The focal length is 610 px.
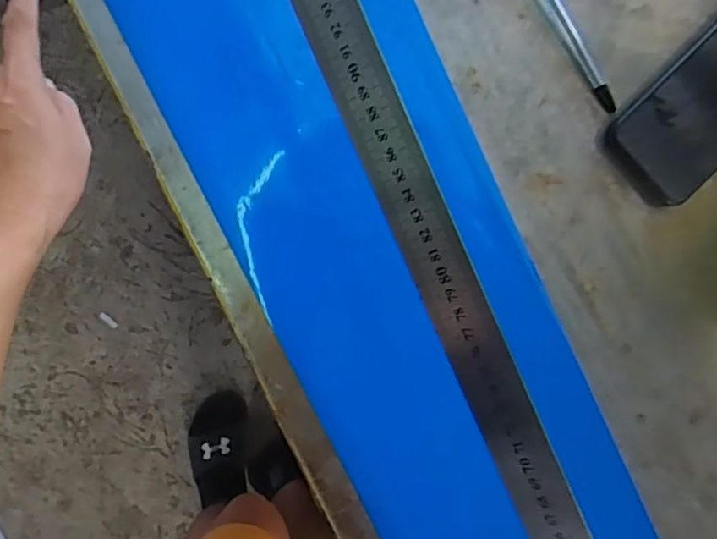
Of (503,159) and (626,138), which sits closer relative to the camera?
(503,159)

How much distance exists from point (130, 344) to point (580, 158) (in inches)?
36.17

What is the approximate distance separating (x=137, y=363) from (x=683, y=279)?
0.950 meters

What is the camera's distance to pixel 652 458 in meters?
0.514

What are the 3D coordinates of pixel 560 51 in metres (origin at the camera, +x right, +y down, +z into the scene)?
(0.146, -0.161, 0.477)

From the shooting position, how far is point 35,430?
3.618 ft

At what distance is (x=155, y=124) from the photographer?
0.432 m

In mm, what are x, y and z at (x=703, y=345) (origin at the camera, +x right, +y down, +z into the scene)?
(268, 61, 512)

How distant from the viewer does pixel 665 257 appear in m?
0.500

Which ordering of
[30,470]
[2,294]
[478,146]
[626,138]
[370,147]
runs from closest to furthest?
[370,147]
[2,294]
[478,146]
[30,470]
[626,138]

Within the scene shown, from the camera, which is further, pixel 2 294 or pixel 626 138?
pixel 626 138

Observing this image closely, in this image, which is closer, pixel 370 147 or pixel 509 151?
pixel 370 147

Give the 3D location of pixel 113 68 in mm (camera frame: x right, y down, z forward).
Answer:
(-174, -142, 421)

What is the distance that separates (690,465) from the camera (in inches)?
20.36

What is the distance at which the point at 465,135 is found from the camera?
0.468 metres

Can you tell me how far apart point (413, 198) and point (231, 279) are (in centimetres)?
20.1

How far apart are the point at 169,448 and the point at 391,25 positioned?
970mm

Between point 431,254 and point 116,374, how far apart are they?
100.9cm

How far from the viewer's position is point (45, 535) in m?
1.120

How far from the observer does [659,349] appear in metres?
0.505

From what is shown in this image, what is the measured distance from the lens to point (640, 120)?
1.241 metres

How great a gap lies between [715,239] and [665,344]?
88 millimetres

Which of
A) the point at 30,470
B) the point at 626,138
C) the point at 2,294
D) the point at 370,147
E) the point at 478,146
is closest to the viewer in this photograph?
the point at 370,147
